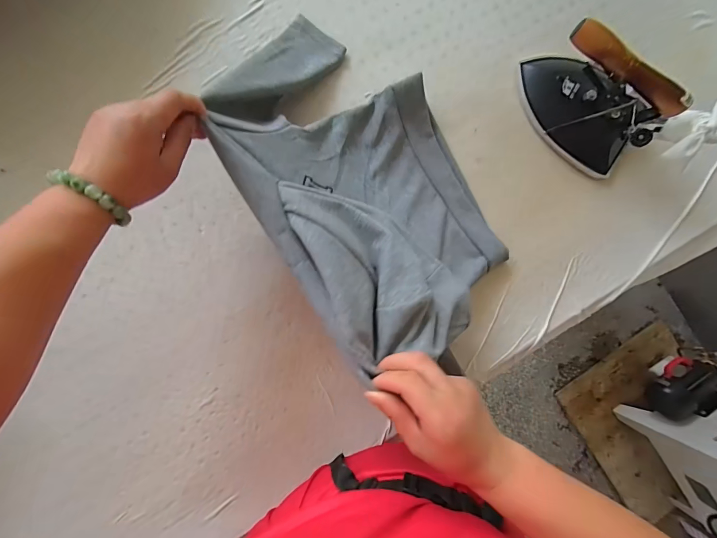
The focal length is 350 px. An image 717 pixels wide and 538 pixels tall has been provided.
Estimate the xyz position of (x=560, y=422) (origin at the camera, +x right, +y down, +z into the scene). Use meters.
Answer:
(0.837, 0.636, 1.427)

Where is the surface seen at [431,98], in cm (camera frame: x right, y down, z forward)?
(10.9, -25.6, 52.5)

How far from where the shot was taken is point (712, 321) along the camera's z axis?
1.36 meters

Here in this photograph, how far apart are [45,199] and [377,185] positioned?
1.149ft

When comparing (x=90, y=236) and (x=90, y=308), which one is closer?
(x=90, y=236)

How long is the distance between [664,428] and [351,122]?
4.932 feet

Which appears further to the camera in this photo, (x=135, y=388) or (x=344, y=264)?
(x=135, y=388)

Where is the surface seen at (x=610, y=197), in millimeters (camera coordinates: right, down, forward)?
(395, -112, 545)

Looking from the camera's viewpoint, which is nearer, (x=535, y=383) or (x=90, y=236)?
(x=90, y=236)

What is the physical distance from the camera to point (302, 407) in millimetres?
488

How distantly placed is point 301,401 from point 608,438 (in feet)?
5.03

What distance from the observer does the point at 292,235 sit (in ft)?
1.21

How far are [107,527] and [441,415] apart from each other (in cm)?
49.7

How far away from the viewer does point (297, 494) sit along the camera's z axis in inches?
16.33

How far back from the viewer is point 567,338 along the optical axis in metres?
1.46

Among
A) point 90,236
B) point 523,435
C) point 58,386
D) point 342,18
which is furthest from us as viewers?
point 523,435

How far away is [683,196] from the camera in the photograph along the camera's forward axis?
1.794ft

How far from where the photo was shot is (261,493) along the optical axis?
18.53 inches

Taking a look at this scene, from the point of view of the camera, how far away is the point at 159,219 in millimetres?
478

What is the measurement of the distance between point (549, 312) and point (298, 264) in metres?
0.39

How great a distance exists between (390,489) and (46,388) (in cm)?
46.2

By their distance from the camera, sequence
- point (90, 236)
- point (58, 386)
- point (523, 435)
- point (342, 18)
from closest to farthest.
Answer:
point (90, 236) < point (58, 386) < point (342, 18) < point (523, 435)

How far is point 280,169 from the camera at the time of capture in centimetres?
41.9
